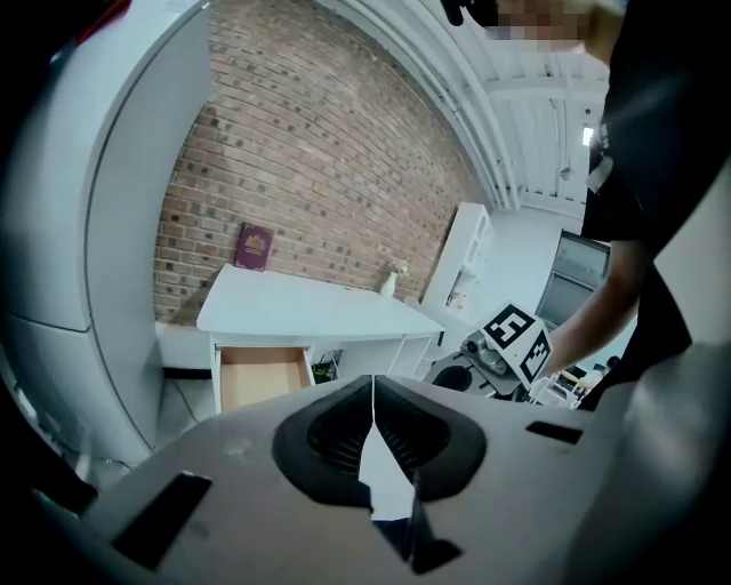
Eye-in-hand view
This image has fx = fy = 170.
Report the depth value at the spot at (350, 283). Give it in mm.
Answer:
1235 millimetres
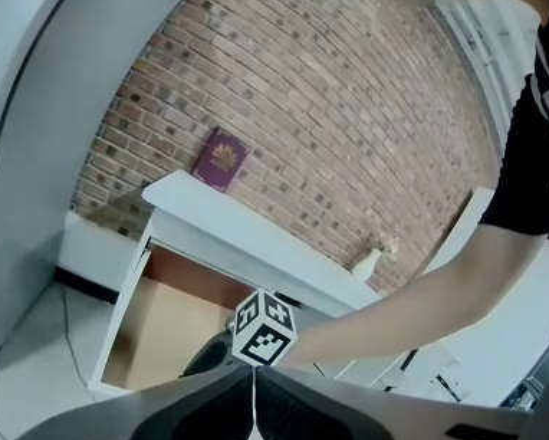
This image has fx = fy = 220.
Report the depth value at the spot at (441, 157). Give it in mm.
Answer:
1286 millimetres
